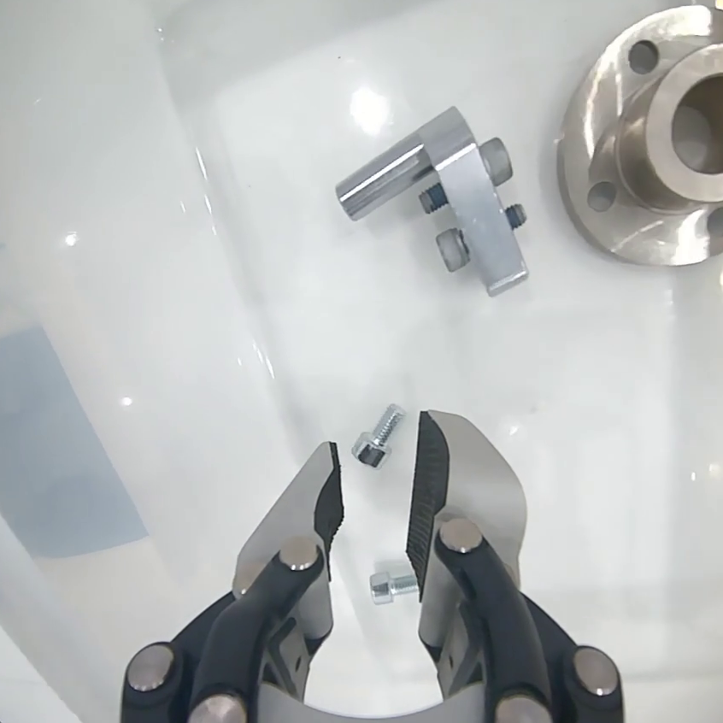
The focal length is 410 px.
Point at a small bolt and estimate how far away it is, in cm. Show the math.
Pixel: (370, 449)
Opposite edges: (362, 463), (399, 406)
Size in pixels = sqrt((399 - 362)^2 + (463 - 406)^2) = 68 px
Physical size ≈ 2.5 cm
Distance from the camera = focal length * physical size / size in pixels = 410 * 2.5 / 68 = 15.1 cm
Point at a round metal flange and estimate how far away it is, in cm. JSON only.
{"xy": [662, 139], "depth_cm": 8.1}
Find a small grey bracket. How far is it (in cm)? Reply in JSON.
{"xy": [446, 149], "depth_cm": 9.1}
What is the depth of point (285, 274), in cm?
13.5
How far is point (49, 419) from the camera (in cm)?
17.8
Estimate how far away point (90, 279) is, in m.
0.15
